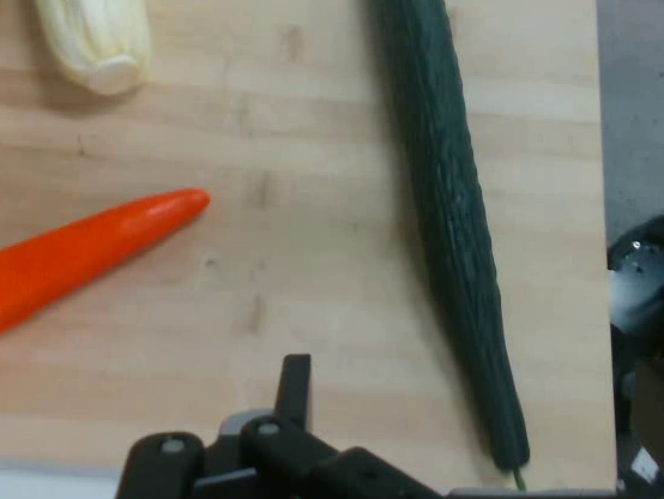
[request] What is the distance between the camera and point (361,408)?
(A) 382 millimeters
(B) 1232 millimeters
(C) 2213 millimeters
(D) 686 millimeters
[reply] (A) 382 millimeters
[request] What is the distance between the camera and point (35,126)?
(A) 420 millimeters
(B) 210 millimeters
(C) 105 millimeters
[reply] (A) 420 millimeters
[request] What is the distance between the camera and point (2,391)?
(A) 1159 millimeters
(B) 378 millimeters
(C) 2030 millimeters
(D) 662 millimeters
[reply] (B) 378 millimeters
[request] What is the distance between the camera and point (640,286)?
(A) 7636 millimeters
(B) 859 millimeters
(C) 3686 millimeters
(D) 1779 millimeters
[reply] (B) 859 millimeters
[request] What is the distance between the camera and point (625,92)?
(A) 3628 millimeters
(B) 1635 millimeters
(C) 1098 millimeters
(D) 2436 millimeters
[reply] (C) 1098 millimeters
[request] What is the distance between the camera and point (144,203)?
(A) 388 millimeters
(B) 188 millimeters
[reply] (A) 388 millimeters
